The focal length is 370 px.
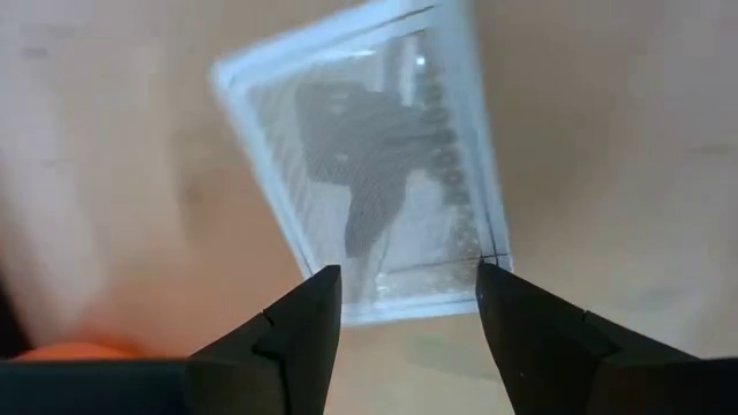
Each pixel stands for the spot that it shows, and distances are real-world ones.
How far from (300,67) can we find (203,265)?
96 millimetres

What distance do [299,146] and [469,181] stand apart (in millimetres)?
53

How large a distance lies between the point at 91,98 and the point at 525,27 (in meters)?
0.14

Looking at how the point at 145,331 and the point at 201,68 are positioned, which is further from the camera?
the point at 145,331

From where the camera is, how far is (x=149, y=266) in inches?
6.45

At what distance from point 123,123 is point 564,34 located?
142mm

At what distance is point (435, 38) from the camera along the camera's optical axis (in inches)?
3.86

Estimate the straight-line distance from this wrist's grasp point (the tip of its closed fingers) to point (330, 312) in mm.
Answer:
30

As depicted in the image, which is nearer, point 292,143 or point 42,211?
point 292,143

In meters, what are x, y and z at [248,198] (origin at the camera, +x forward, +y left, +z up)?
(0.136, 0.045, 0.005)

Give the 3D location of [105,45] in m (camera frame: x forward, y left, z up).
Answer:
(0.117, 0.084, 0.053)

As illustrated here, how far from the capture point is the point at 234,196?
0.449ft

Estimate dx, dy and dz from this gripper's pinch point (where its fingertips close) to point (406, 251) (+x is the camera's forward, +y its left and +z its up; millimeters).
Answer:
(9, -1, 6)

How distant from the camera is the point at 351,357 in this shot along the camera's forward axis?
169mm

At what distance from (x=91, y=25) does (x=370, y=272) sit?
116 millimetres

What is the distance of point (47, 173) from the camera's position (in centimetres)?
14.8

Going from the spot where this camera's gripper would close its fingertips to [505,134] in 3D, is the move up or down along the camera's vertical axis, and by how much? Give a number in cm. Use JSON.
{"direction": "up", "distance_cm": 4.2}

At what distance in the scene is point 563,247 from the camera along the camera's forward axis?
0.12 metres

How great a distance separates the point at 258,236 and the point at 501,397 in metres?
0.13

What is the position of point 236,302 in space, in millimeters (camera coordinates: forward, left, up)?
(165, 60, -40)

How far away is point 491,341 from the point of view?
9.6 centimetres

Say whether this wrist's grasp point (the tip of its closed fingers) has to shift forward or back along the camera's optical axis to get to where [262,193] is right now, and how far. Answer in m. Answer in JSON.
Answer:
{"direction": "forward", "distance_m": 0.025}

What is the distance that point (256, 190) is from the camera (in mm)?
134

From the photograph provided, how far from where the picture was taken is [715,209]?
10.8cm

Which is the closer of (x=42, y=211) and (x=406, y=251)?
(x=406, y=251)

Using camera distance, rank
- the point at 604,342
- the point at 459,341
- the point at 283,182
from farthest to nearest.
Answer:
the point at 459,341 → the point at 283,182 → the point at 604,342

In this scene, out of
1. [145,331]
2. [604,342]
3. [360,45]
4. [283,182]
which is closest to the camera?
[604,342]
